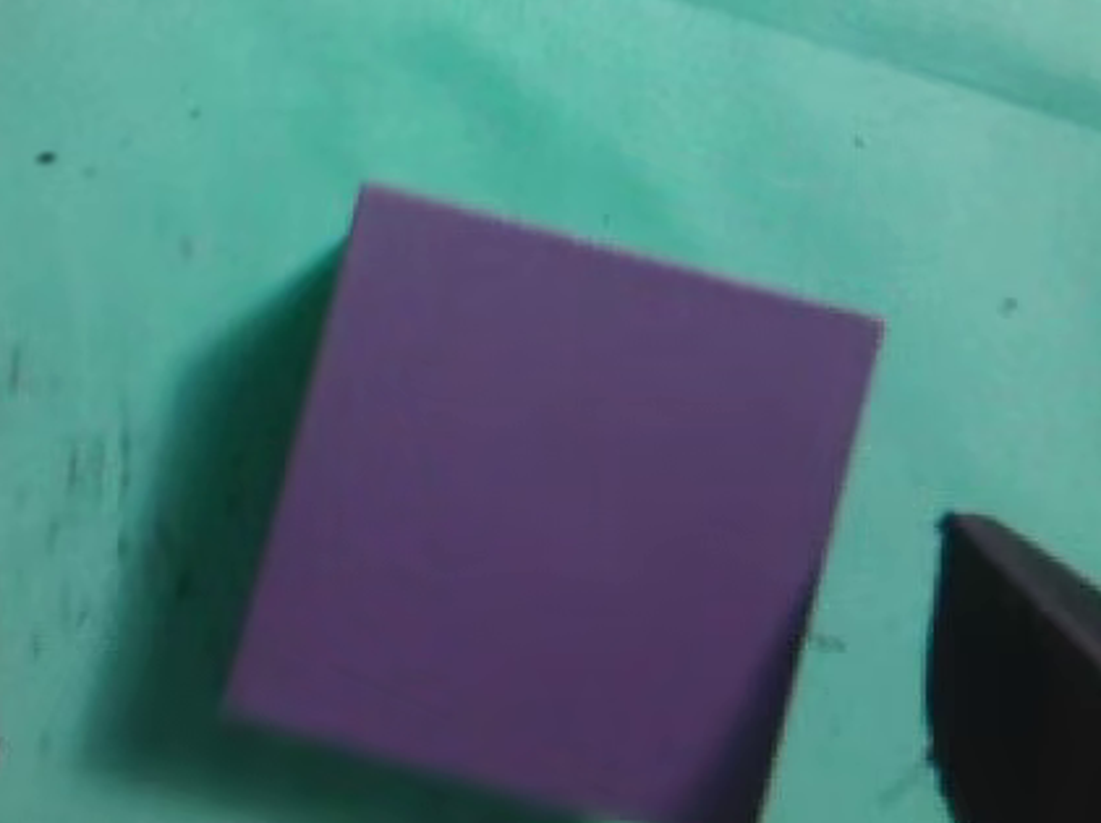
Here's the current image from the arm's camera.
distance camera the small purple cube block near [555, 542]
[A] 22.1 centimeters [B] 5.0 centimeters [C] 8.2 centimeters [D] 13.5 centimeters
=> [D] 13.5 centimeters
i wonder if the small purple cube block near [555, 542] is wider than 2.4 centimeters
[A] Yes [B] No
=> [A] Yes
